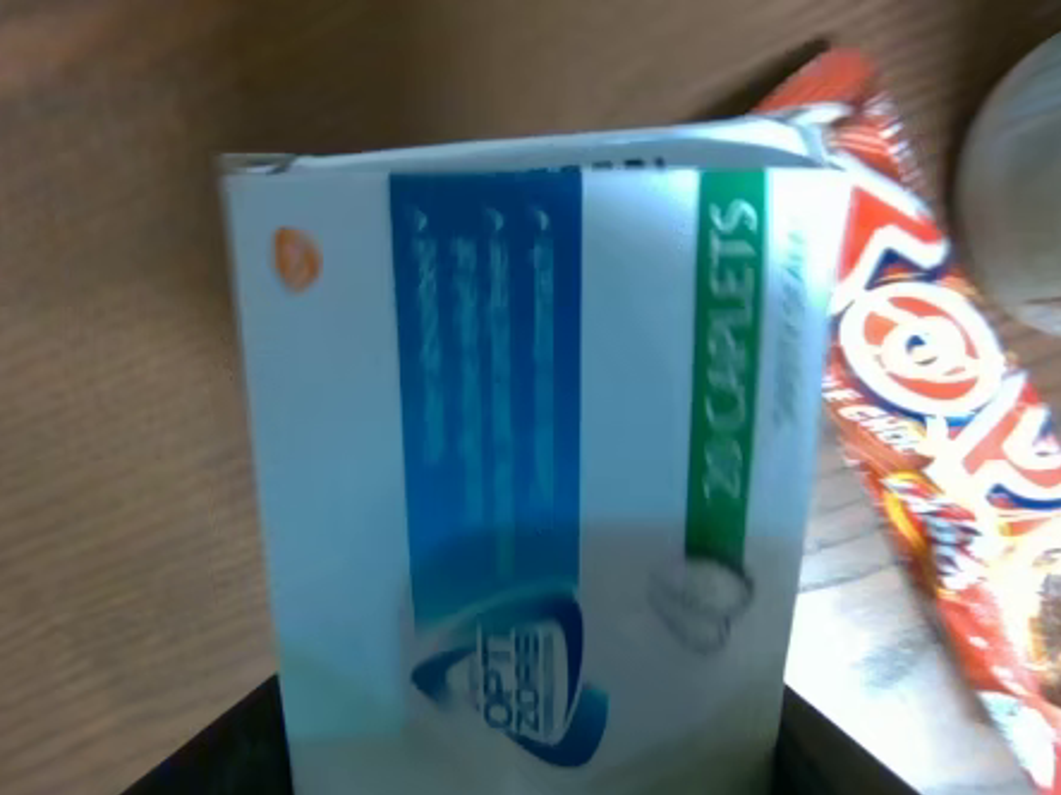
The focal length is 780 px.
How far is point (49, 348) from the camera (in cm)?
17.5
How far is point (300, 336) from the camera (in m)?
0.060
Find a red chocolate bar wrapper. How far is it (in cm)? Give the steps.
Pixel: (1007, 530)
Endpoints: (864, 479), (1032, 388)
Span in pixels = √((1032 - 864)² + (479 - 388)²) = 191 px
Real span ≈ 3.9 cm
Depth = focal length · real span / span in pixels = 780 · 3.9 / 191 = 15.9 cm
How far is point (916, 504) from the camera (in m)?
0.172
